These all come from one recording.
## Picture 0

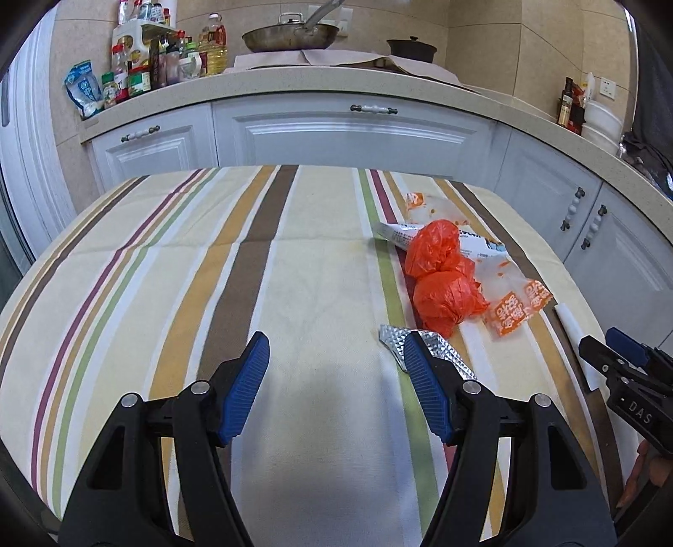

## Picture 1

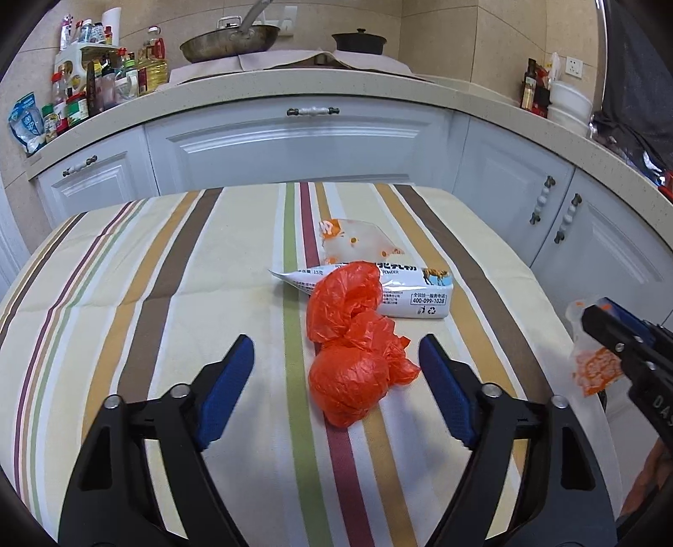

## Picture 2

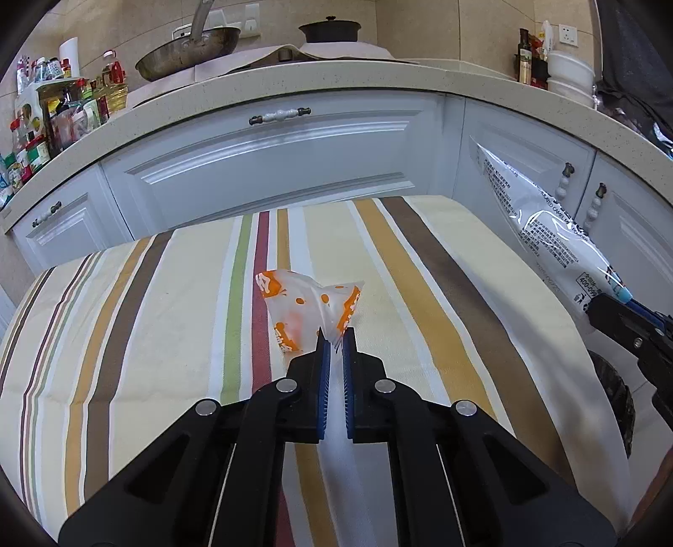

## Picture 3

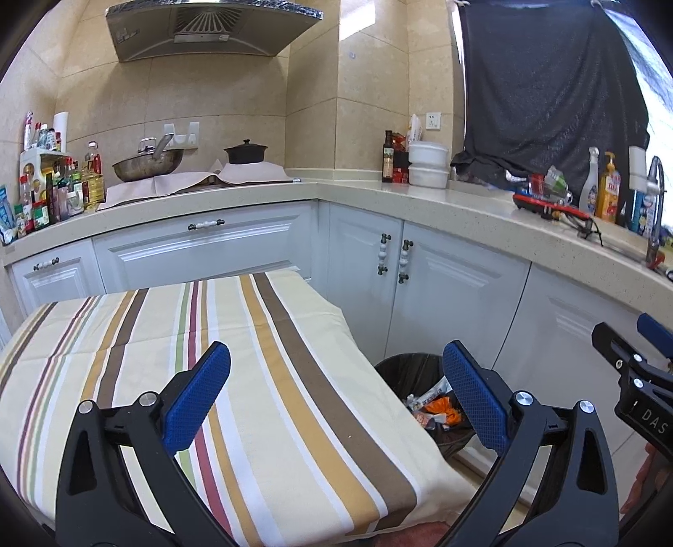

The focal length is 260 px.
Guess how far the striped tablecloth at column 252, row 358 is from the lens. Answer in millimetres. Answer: Roughly 319mm.
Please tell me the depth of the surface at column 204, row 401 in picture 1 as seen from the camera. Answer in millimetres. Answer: Roughly 67mm.
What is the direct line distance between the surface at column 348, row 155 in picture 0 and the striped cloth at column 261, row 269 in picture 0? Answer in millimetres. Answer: Roughly 512mm.
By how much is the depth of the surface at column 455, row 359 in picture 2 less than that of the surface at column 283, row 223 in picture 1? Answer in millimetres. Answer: 133mm.
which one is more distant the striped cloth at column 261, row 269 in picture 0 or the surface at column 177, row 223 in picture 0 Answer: The surface at column 177, row 223 in picture 0.
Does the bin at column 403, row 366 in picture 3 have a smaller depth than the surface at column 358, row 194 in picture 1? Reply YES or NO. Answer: NO.
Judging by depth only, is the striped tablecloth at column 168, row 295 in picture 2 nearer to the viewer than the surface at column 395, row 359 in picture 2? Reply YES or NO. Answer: NO.
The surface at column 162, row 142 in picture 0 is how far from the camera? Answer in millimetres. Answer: Roughly 477mm.
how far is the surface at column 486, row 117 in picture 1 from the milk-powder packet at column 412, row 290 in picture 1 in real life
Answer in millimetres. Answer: Roughly 592mm.
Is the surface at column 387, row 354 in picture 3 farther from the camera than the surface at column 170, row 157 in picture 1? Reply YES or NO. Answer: YES.
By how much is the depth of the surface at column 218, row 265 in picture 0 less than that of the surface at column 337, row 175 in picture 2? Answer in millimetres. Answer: 343mm.
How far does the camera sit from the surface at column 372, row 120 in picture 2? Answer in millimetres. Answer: Roughly 498mm.
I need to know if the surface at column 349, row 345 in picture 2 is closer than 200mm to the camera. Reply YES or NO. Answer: YES.
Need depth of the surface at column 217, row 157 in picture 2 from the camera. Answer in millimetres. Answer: Roughly 433mm.
